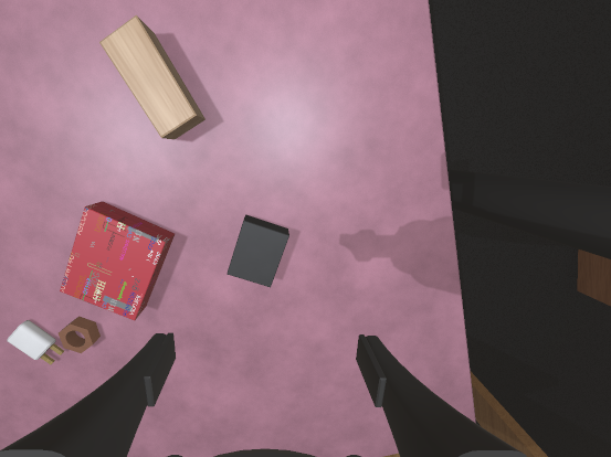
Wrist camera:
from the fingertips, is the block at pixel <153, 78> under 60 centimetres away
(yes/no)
Yes.

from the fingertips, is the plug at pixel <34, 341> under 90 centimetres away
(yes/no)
Yes.

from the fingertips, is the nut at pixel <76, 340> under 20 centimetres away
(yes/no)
No.

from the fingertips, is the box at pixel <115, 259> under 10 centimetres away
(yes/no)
No.

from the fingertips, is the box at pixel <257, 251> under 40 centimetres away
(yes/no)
Yes.

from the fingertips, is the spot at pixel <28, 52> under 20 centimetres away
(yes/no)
No.

